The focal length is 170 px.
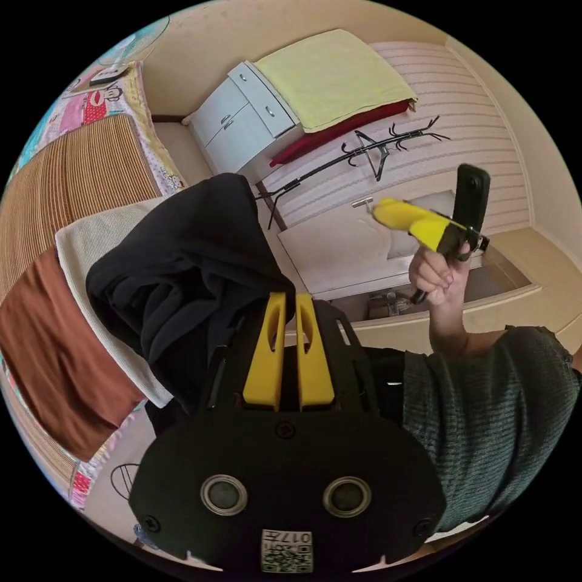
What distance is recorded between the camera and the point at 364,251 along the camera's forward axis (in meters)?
1.59

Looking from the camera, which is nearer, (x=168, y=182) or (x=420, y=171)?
(x=168, y=182)

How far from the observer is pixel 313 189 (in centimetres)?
145.5

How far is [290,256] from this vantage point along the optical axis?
1993 mm

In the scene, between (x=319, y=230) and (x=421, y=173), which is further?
(x=319, y=230)

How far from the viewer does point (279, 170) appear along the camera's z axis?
1.46 meters

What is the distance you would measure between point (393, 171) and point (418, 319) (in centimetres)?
115.5

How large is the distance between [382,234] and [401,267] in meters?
0.39

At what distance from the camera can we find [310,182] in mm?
1415

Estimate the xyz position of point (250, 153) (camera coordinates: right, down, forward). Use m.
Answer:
(-0.327, -1.089, 0.989)

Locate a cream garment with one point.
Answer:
[91,242]

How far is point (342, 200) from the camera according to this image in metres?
1.41

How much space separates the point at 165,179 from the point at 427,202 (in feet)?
5.74

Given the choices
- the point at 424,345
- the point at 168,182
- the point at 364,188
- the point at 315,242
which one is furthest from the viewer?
the point at 315,242

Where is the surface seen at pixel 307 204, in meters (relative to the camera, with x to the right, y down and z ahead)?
(0.138, -0.941, 1.580)

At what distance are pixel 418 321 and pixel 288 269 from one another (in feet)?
4.77

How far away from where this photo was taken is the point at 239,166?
1.09 meters

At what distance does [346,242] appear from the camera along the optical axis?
1.61m
